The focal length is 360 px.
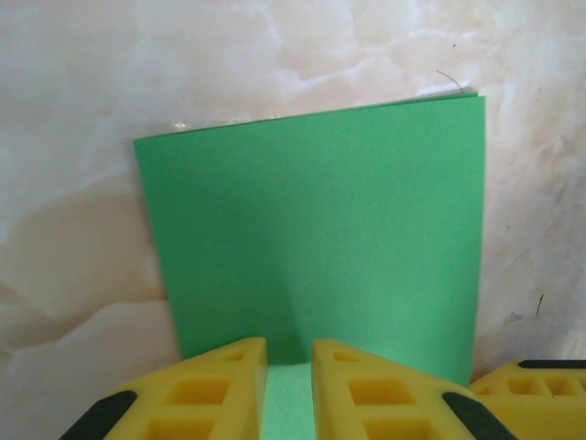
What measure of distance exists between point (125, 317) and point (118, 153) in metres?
0.03

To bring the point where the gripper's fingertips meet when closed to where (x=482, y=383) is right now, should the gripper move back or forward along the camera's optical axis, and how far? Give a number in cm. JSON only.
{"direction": "forward", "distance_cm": 3.7}

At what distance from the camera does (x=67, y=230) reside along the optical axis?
2.59 inches

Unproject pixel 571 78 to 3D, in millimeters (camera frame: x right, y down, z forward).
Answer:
(100, -51, 125)

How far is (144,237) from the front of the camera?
73 mm

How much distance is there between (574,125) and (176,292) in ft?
0.50

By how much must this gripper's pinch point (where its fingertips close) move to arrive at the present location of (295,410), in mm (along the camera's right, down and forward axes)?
(2, 20, 10)

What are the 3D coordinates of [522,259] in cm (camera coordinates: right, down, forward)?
(9.4, 1.5, 14.2)

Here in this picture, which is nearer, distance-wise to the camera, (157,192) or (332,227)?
(157,192)

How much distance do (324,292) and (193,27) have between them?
0.225ft

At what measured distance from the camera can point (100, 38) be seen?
60 mm

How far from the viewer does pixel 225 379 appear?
0.229ft

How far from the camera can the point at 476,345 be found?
14.3cm

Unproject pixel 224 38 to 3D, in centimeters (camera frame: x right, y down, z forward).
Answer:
(-1.2, -3.6, 6.9)

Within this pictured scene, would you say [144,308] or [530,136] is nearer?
[144,308]

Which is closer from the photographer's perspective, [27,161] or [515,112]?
[27,161]

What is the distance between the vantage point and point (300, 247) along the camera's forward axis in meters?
0.09

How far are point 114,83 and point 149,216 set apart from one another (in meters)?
0.03

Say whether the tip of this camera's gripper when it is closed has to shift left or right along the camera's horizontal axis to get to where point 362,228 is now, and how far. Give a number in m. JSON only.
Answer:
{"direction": "right", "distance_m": 0.019}

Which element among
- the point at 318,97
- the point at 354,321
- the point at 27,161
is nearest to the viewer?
the point at 27,161

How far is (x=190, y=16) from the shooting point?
0.07 metres

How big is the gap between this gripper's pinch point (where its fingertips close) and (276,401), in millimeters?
17

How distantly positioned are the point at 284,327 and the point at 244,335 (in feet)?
0.04

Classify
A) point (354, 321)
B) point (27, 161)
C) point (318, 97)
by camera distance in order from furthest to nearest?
point (354, 321), point (318, 97), point (27, 161)

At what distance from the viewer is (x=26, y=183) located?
0.200 feet

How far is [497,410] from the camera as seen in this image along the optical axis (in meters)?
0.12
